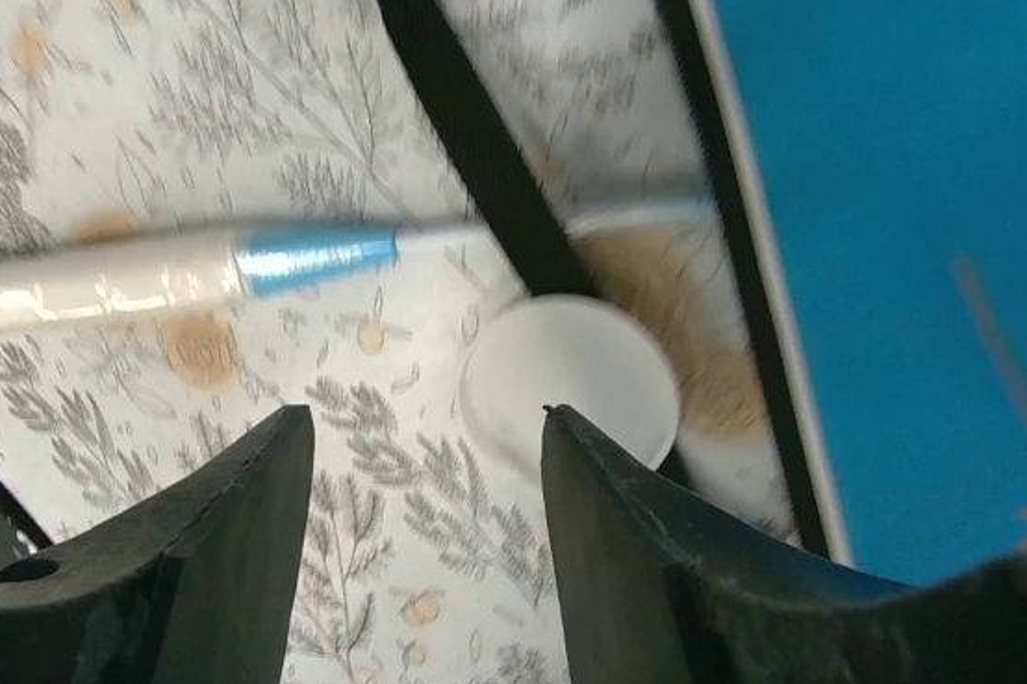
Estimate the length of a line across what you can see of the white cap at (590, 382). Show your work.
Physical size ≈ 6.5 cm
Edge pixels: (459, 393), (674, 376)
Size in pixels = sqrt((674 - 459)^2 + (393 - 376)^2) = 216 px
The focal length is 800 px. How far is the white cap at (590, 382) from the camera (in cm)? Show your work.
Distance from the camera = focal length * physical size / size in pixels = 800 * 6.5 / 216 = 24.1 cm
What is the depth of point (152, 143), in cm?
26.5
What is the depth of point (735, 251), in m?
0.19
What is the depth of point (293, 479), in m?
0.13
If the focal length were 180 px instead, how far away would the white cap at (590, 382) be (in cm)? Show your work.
Distance from the camera = focal length * physical size / size in pixels = 180 * 6.5 / 216 = 5.4 cm
